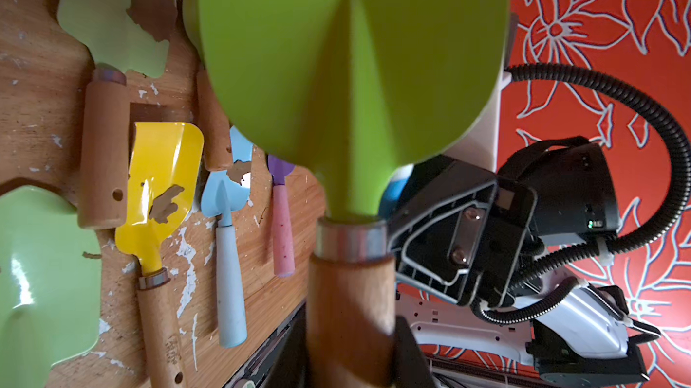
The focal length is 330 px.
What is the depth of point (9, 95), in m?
0.164
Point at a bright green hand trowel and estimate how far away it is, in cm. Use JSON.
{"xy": [6, 318], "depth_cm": 16.5}
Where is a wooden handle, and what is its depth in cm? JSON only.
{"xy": [103, 155], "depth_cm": 18.4}
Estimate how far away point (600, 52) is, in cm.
71.7
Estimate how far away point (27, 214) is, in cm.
16.9
